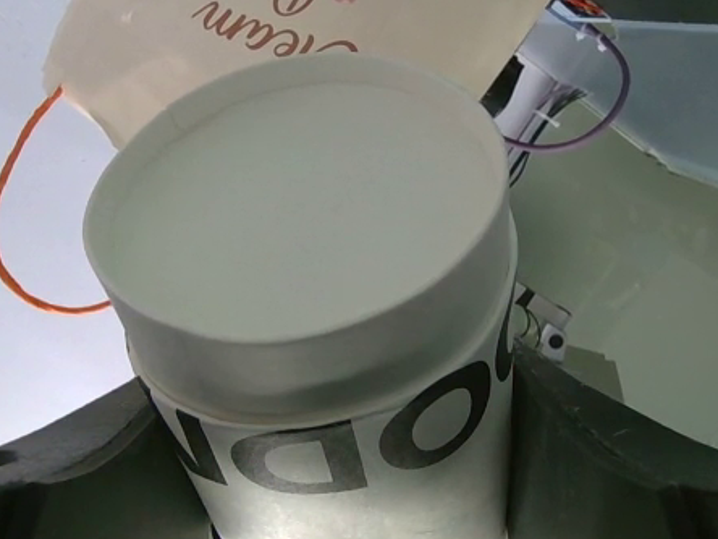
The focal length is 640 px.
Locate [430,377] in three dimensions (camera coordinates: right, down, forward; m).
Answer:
(0.010, 0.015, 0.088)

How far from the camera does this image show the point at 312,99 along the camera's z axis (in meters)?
0.109

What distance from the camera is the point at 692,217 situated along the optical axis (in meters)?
1.429

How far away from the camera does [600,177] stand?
1358 mm

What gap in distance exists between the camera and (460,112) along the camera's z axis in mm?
98

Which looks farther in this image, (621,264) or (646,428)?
(621,264)

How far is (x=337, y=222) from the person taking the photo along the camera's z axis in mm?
88

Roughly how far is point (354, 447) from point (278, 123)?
0.175 feet

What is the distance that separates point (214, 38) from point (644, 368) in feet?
5.004

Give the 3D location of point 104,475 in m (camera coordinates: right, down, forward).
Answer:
(-0.027, 0.022, 0.068)

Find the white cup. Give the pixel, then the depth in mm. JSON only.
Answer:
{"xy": [309, 285], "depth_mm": 81}

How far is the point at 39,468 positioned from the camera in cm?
6.6

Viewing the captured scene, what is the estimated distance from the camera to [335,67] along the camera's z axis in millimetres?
111

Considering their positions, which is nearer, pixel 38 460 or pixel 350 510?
pixel 38 460

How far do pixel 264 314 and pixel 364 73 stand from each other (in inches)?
2.03

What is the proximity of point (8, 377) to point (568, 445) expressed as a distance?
1026 mm

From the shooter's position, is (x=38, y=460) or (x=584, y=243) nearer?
(x=38, y=460)

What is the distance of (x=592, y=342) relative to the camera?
4.936ft
